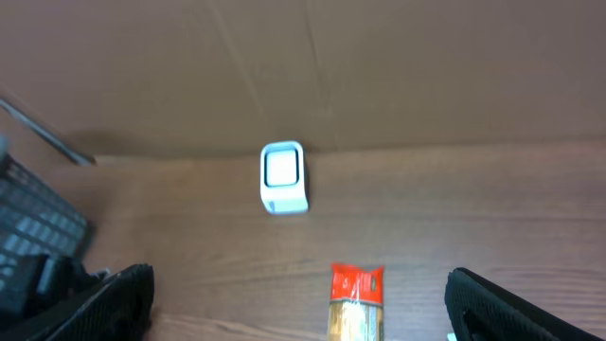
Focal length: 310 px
The side-to-side move that centers the gripper on the long pasta pack is 85 millimetres right.
The range from the camera to the long pasta pack is 473 millimetres.
